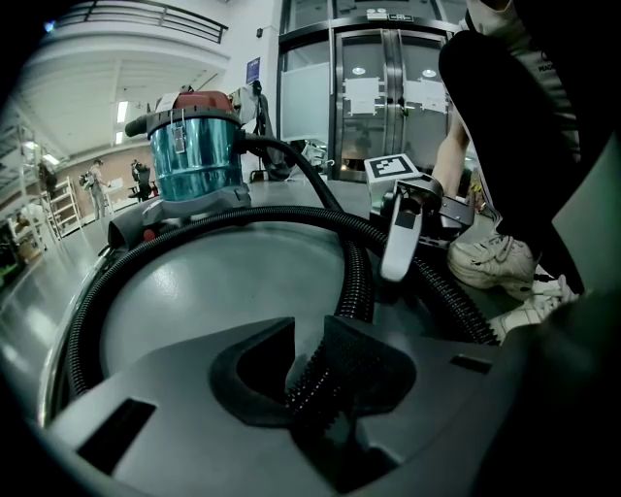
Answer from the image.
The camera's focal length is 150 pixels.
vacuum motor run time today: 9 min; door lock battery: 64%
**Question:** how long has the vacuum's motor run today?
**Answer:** the vacuum's motor has run for 9 min today.

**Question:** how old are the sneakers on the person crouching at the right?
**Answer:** i can't tell how old the sneakers are from a photo.

**Question:** Find the depth of point (283, 161). Report lengths in inches. Digits only.
**Answer:** 76.6

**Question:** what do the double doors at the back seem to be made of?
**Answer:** glass with metal frames

**Question:** Give me the range from the camera to the teal vacuum @ (193, 160). Report lengths in inches. Digits only.
**Answer:** 11.9

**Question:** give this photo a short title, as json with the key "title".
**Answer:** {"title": "gripper reaching for a vacuum hose in a workshop"}

